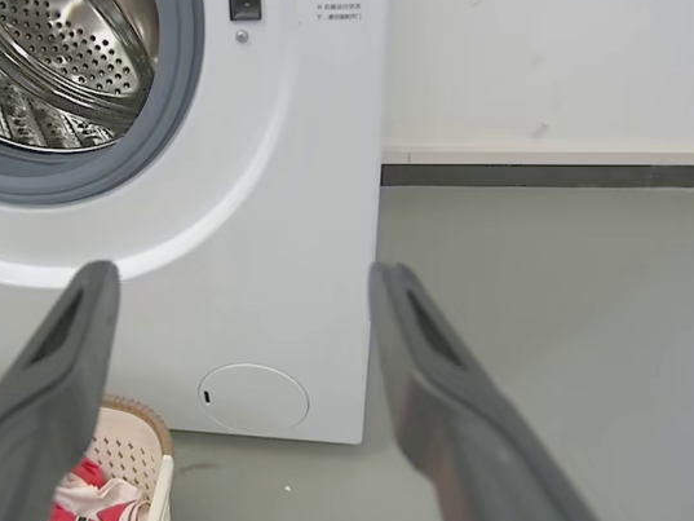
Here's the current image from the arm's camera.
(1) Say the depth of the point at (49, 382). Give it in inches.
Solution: The depth is 3 inches.
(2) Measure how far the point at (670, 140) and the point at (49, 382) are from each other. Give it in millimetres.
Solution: About 1208 millimetres, straight-line.
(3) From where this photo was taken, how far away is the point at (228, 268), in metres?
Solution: It's 0.54 metres away.
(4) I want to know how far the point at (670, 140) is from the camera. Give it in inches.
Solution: I'd estimate 44 inches.
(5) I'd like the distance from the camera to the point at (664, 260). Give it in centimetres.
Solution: Somewhere near 102 centimetres.
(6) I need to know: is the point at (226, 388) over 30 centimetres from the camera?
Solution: Yep
